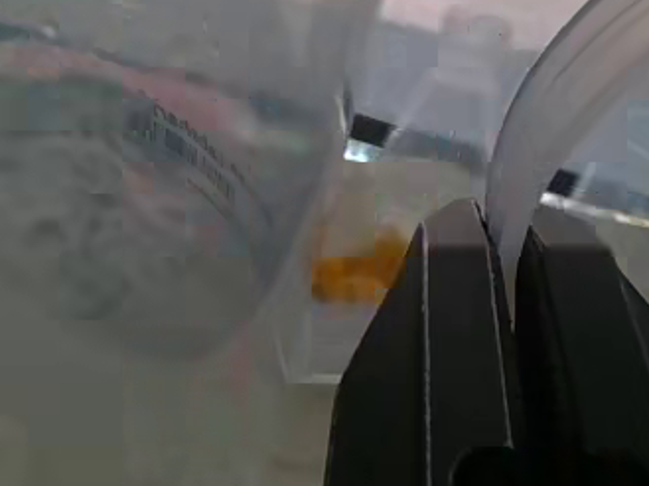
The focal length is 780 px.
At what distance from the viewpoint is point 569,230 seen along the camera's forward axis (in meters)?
0.080

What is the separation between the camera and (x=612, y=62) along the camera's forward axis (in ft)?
0.248

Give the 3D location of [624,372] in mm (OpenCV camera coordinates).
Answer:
(26, 11, 66)

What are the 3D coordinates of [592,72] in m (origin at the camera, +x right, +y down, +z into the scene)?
(0.027, -0.017, 0.076)

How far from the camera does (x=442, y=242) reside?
0.079m

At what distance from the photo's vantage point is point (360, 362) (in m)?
0.070

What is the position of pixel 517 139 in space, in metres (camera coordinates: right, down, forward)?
(0.021, -0.011, 0.081)

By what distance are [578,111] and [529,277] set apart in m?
0.018

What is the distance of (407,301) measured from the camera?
0.075m

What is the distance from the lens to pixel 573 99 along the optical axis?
0.078m

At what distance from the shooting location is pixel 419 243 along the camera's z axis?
0.082 m

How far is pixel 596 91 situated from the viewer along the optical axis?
0.078m

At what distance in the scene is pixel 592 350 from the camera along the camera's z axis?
0.068 m
